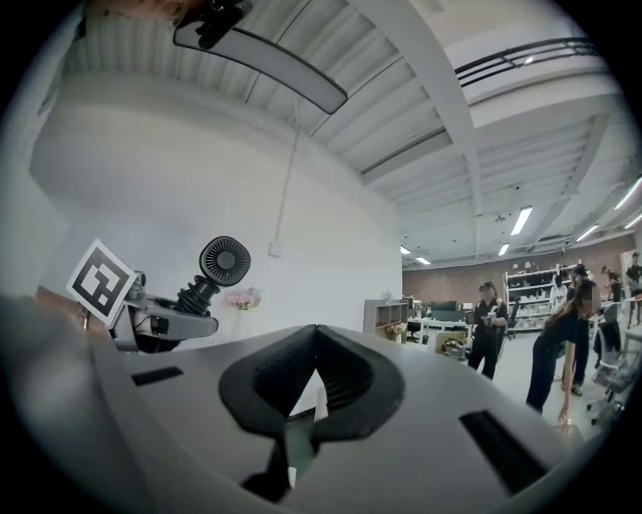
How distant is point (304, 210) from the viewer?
117.3 centimetres

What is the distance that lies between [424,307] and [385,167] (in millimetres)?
3626

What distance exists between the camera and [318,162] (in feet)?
4.439

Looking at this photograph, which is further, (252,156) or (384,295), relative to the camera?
(384,295)

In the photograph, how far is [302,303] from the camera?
1.050 metres

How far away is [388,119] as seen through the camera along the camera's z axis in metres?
1.055

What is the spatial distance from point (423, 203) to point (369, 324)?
2147 millimetres

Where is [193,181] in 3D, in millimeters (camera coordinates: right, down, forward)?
(-754, -431, 695)

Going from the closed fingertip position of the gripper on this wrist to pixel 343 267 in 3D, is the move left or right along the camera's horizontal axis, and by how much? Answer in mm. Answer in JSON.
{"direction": "right", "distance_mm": 222}

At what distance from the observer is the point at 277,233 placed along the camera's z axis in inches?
39.67

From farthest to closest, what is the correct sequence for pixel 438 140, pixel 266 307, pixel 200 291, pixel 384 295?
pixel 384 295 → pixel 438 140 → pixel 266 307 → pixel 200 291

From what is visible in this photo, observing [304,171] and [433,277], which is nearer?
[304,171]

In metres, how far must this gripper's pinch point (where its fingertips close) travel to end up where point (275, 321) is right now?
0.931

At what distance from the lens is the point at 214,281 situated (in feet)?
0.627

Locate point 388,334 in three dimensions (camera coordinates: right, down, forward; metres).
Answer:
(0.830, 0.980, 1.612)

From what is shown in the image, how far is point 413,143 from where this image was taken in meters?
1.230

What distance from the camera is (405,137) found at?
1188mm

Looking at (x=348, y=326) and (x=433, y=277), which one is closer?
(x=348, y=326)

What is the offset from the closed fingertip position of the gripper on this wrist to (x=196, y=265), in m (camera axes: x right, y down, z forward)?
(-0.654, 0.011, 0.572)

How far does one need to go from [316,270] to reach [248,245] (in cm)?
53.4

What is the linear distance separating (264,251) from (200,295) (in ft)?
2.558

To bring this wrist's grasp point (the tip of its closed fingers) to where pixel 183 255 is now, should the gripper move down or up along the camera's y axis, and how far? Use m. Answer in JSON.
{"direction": "up", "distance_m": 0.043}

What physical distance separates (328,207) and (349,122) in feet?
2.810

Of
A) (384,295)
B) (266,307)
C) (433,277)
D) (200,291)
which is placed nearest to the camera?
(200,291)

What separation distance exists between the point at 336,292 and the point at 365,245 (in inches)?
25.84

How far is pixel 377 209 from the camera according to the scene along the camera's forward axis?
191.4cm

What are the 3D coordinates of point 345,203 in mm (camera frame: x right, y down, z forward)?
(265, -519, 1506)
